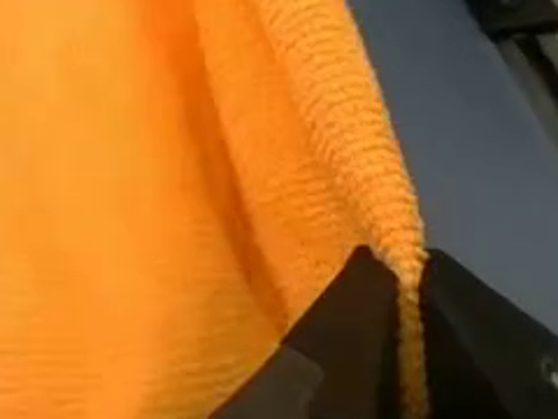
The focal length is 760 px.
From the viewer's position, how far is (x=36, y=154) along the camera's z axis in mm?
140

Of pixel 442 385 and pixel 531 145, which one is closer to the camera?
pixel 442 385

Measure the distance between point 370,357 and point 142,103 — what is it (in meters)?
0.088

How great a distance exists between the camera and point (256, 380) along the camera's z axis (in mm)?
70

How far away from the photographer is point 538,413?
0.062 metres

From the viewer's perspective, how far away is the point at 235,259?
13.4cm

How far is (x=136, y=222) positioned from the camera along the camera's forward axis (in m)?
0.135

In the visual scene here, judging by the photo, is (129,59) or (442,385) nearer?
(442,385)

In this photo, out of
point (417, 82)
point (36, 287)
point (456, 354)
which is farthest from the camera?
point (417, 82)

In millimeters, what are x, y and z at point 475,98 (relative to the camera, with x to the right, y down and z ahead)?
(46, -26, 173)

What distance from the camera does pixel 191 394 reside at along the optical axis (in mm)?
118

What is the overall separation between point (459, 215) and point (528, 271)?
0.70 inches

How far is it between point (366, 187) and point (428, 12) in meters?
0.096

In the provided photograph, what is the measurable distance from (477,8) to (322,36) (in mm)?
85

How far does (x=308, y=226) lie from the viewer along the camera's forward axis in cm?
12.1

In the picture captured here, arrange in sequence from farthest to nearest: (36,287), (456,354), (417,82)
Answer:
(417,82) > (36,287) > (456,354)

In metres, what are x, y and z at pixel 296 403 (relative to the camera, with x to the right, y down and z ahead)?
(0.002, 0.016, 0.065)

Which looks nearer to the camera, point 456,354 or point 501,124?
point 456,354

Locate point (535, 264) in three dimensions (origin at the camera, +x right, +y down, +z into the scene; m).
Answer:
(0.052, 0.011, 0.150)

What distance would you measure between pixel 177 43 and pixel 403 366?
0.289 ft

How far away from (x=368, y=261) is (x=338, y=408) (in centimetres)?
3.8

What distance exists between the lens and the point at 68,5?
15.4 cm

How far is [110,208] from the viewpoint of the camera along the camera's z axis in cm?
13.5
